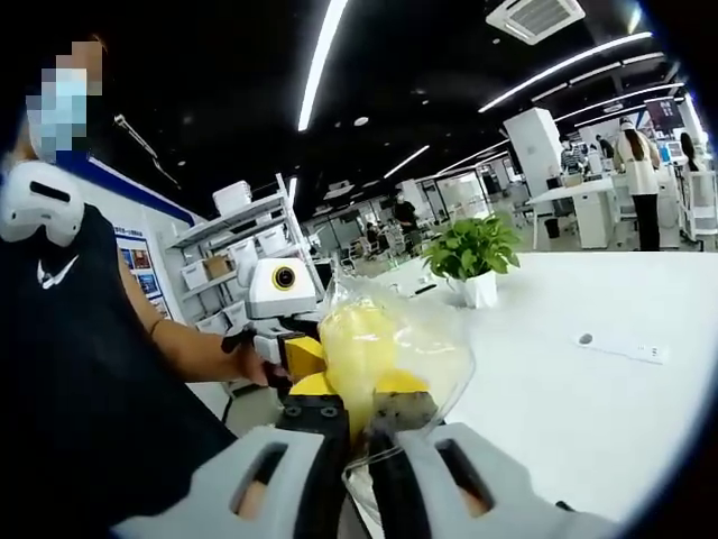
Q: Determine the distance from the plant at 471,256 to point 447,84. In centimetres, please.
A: 319.7 centimetres
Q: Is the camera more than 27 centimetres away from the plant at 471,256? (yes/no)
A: yes
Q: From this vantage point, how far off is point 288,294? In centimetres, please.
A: 23.6 centimetres
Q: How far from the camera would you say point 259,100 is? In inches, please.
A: 74.1 inches
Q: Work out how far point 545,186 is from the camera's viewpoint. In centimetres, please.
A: 361.0 centimetres
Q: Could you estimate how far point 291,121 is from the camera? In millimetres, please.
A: 2547 millimetres
